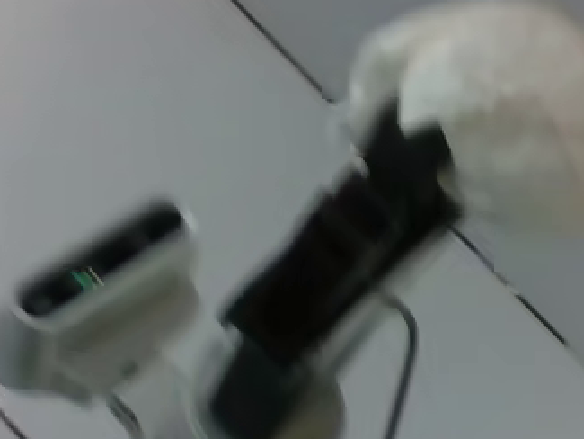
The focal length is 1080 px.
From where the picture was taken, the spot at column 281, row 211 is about 99 centimeters away.
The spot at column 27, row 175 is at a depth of 96 centimeters.
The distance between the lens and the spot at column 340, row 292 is 35 centimeters.
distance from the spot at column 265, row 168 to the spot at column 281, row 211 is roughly 4 centimeters
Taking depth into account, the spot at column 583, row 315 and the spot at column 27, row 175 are 50 centimeters apart.
